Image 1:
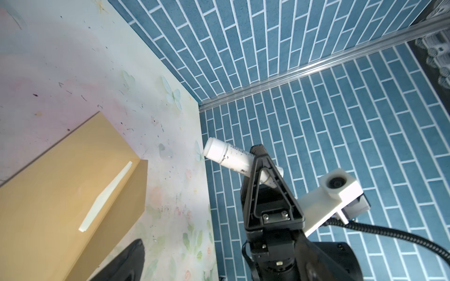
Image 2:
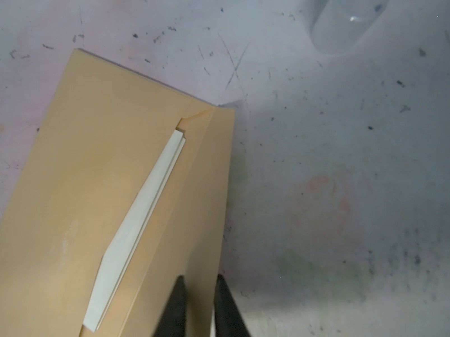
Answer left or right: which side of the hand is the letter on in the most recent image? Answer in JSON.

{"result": "left"}

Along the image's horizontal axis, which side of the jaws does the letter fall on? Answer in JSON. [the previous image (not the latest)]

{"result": "left"}

